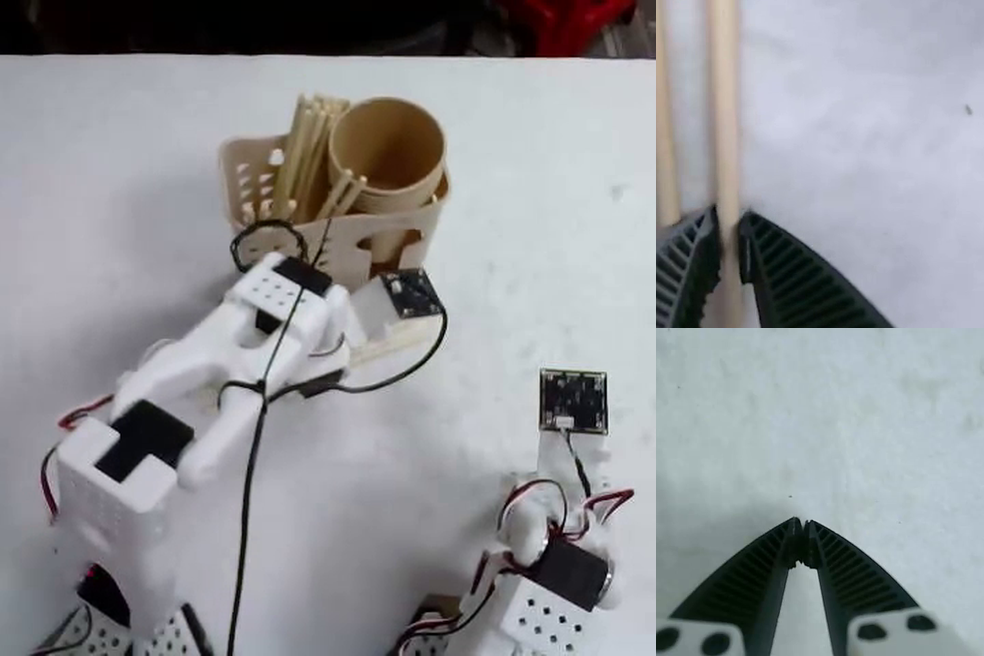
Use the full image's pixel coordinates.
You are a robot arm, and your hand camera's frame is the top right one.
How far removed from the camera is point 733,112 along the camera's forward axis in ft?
0.393

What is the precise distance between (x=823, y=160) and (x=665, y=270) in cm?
5.1

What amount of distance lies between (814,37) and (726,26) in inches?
0.86

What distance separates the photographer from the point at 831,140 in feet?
0.420

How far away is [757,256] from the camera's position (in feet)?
0.418

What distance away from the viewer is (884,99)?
12.5cm

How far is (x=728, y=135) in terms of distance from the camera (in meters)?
0.122

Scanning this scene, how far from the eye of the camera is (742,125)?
0.405 ft

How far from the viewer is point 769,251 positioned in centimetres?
12.8

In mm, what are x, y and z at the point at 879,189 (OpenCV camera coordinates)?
(16, 7, 135)

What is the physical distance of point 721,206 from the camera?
0.136m

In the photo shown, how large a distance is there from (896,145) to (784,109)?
0.104ft

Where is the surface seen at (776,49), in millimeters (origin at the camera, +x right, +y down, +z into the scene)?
(-11, -28, 116)

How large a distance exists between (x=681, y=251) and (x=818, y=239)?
0.130 feet
